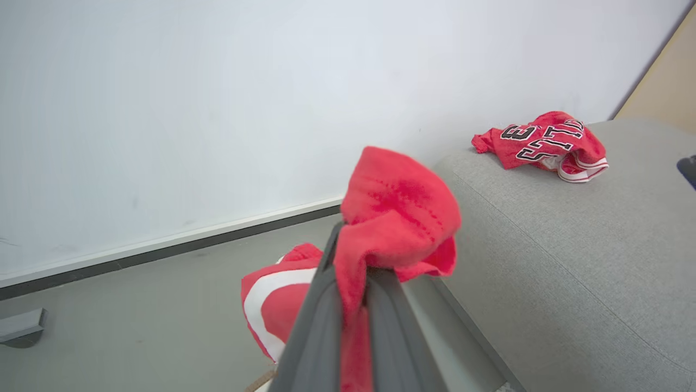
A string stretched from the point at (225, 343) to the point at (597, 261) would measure 28.0 inches.
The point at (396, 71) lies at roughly 25.7 inches from the camera.
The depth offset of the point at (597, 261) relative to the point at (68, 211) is -5.3 inches.
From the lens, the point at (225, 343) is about 22.5 inches away.
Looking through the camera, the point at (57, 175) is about 18.9 inches away.
